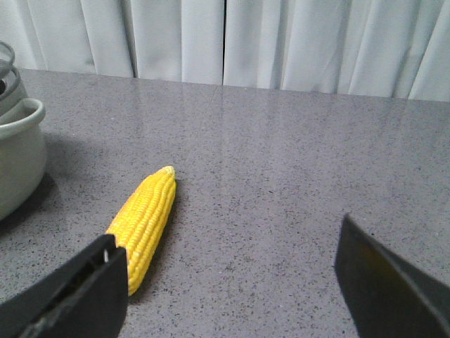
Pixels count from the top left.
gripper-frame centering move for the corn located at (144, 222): left 0.08 m, then down 0.10 m
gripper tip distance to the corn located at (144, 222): 0.23 m
